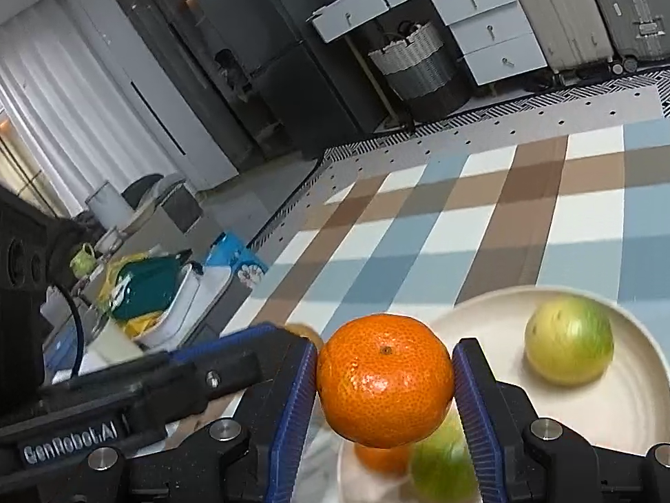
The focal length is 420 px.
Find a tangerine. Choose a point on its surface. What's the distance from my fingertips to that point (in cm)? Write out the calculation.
Where the fingertips would meet: pixel (387, 363), depth: about 12.9 cm
Tangerine: pixel (386, 380), depth: about 10.6 cm
Ahead = object depth - fingertip depth = 10.6 - 12.9 = -2.3 cm
Right of the fingertips: about 0.0 cm
Down from the fingertips: about -0.2 cm
Distance = sqrt(ahead^2 + right^2 + down^2) = sqrt((-2.3)^2 + 0.0^2 + (-0.2)^2) = 2.3 cm
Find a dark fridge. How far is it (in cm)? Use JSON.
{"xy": [254, 46], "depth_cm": 211.3}
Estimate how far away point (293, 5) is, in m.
1.93
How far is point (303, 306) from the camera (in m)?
0.45
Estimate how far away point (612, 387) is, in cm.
20.6
